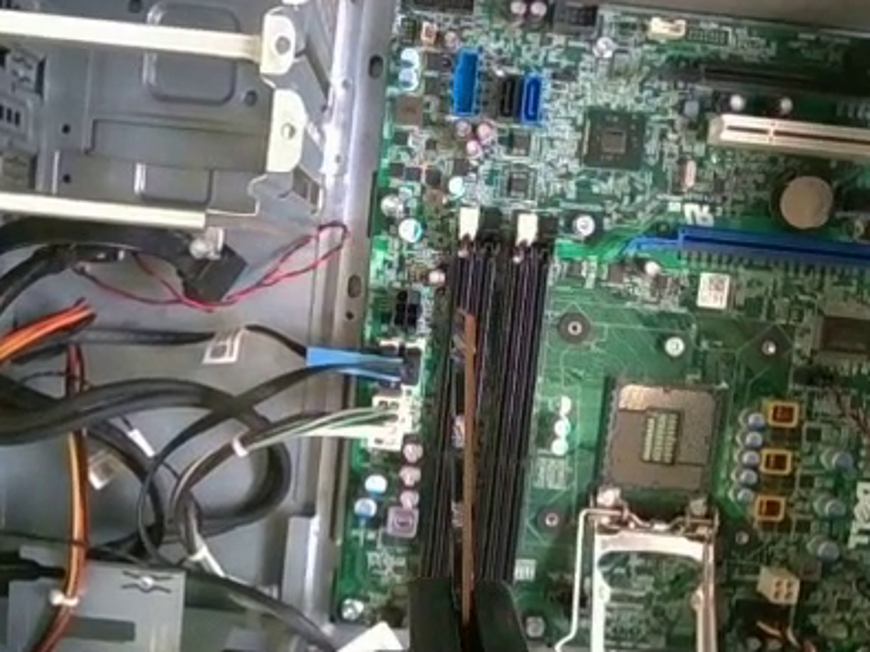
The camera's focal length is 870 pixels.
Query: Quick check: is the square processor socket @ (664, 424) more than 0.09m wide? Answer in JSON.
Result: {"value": false}
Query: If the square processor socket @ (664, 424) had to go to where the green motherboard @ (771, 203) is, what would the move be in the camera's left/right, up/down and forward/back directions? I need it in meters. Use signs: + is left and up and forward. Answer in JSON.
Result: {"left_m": -0.039, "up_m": 0.083, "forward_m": -0.008}
